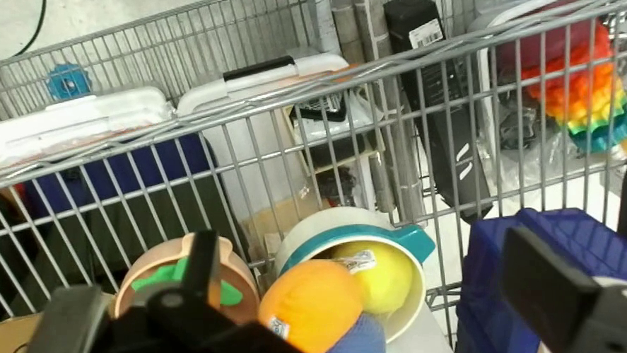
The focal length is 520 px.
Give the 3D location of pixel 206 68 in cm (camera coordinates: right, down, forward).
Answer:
(-22.4, -22.6, 107.5)

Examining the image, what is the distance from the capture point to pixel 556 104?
0.92 metres

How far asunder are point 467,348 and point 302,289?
0.23 m

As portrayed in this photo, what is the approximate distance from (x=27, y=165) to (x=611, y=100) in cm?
85.6

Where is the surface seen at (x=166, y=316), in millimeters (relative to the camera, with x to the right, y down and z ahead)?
(-31, 29, 105)

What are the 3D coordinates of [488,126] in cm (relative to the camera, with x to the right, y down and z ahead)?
(31.7, -9.1, 98.0)

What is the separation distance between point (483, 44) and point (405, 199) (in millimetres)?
701

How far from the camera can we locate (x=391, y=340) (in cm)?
49.3

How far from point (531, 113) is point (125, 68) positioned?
793 mm

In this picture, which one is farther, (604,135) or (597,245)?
(604,135)

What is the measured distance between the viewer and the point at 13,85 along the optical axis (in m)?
1.03

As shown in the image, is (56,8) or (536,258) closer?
(536,258)

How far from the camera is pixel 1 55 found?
1.04m

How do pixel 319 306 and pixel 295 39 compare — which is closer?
pixel 319 306

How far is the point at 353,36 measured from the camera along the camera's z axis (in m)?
0.99

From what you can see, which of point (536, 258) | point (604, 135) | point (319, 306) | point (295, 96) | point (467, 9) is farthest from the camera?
point (467, 9)

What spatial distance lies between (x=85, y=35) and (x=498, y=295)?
3.145 feet

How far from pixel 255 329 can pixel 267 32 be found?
1018 millimetres

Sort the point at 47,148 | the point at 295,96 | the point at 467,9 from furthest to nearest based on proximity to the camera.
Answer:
the point at 467,9 > the point at 47,148 > the point at 295,96

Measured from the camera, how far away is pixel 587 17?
430 mm

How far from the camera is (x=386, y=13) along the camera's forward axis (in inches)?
38.33

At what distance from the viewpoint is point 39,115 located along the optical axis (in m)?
0.81

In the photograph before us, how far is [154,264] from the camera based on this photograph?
40.6cm
